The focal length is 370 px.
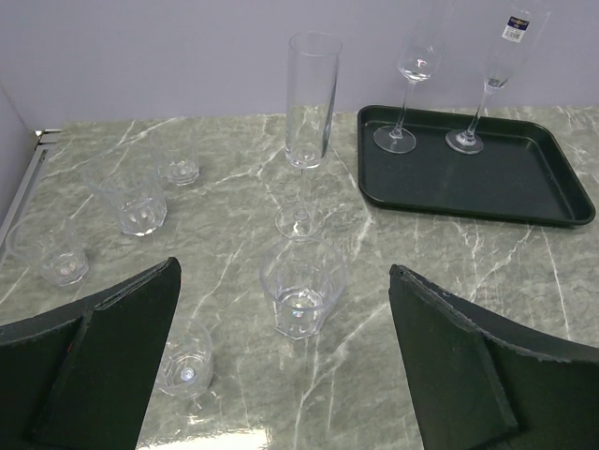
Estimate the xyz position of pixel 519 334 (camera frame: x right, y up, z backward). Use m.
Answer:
(0.048, -0.023, -0.078)

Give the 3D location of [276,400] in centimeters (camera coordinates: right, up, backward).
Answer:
(-2.2, -17.2, -36.2)

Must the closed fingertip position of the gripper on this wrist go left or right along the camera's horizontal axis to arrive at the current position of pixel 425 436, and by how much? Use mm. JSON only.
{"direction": "right", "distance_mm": 44}

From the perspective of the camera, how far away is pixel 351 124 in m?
0.657

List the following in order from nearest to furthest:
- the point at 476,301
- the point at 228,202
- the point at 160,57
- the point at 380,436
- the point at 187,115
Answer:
the point at 380,436 → the point at 476,301 → the point at 228,202 → the point at 160,57 → the point at 187,115

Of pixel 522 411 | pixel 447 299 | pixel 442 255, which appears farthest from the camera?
pixel 442 255

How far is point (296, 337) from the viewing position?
404mm

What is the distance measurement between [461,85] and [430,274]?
1.345 ft

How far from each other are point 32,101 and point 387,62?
1.943 feet

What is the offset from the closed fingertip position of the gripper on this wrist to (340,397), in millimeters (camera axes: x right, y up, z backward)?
(48, -154, -218)

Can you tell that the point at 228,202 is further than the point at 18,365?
Yes

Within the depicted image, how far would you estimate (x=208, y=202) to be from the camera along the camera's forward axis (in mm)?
522

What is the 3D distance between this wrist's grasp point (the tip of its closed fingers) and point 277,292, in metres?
0.294

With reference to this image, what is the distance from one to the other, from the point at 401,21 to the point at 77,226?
1.867 ft

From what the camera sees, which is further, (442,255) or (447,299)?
(442,255)

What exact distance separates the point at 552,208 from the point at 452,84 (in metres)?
0.283

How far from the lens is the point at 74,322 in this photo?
8.3cm

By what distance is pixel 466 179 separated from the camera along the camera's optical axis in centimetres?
58.1

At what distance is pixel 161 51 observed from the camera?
0.557 m

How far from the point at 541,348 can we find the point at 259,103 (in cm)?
63.9

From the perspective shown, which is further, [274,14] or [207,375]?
[274,14]

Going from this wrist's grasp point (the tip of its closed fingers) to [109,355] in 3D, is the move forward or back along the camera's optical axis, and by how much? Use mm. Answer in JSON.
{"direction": "back", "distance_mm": 53}

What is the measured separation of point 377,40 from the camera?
0.593 meters

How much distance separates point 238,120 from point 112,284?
35.3cm

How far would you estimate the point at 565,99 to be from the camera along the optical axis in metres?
0.735

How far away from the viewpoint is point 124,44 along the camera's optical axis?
0.543 metres

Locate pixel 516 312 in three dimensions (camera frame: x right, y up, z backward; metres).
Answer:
(0.262, -0.102, -0.436)
